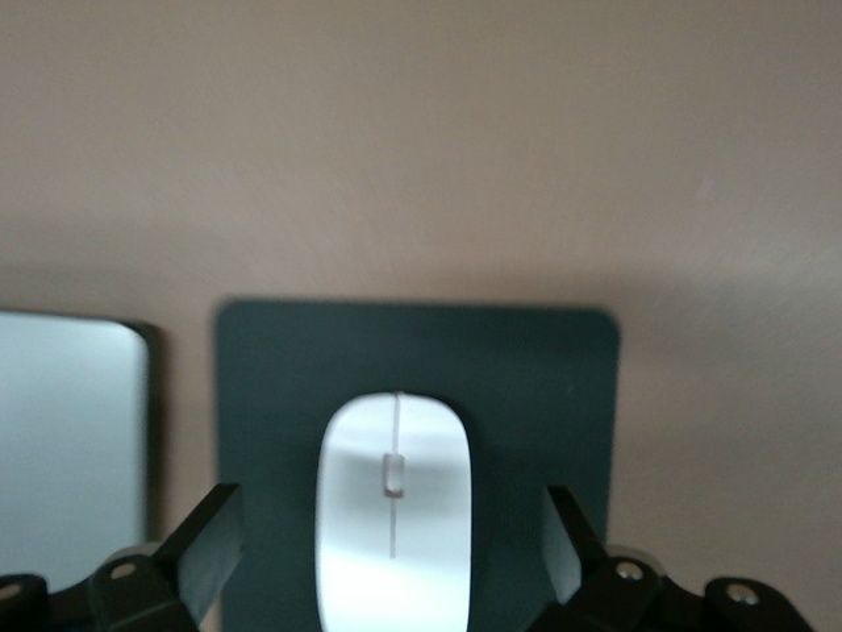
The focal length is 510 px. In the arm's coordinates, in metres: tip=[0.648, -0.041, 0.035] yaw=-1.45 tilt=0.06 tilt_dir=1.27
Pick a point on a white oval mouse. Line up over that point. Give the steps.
White oval mouse: pixel (392, 500)
Where the gripper would land: (400, 486)
Offset right in the picture ≈ -0.003 m
Offset up in the picture ≈ -0.005 m
Picture right, in the arm's axes = (cos(yaw), sin(yaw)) = (cos(-1.45), sin(-1.45)) = (0.121, -0.993)
Picture up, in the arm's axes = (-sin(yaw), cos(yaw)) = (0.993, 0.121)
Move = offset right × picture right + offset up × picture up = -0.003 × (0.121, -0.993) + (-0.005) × (0.993, 0.121) = (-0.005, 0.002) m
New position = tip + move = (0.648, -0.041) + (-0.005, 0.002) = (0.643, -0.039) m
Distance to move = √((-0.005)² + 0.002²) = 0.005 m
Lined up to begin with (within 0.02 m)? 0.005 < 0.02, so yes
